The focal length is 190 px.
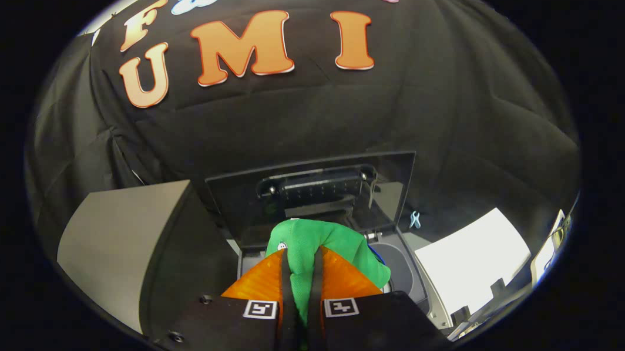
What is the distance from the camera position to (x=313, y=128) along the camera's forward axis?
2.508 feet

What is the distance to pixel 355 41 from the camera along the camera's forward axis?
0.56 m

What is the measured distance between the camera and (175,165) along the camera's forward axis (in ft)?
2.47

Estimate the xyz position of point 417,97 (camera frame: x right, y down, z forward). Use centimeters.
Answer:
(51.3, -42.0, 72.6)

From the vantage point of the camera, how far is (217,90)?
1.929 ft

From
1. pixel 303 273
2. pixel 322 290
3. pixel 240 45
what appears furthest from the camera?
pixel 240 45

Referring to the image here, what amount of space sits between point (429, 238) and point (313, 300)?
144.8cm

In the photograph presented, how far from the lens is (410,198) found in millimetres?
1114

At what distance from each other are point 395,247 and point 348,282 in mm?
371

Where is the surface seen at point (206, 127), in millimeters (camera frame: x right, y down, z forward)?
(-437, -227, 671)

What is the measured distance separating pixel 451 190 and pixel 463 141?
370 millimetres

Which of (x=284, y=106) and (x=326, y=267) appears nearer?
(x=326, y=267)

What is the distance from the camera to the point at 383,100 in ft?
2.42

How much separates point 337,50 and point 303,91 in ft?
0.82

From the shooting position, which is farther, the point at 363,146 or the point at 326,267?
the point at 363,146

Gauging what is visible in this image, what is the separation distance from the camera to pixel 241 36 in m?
0.47

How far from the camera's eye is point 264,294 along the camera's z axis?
77mm
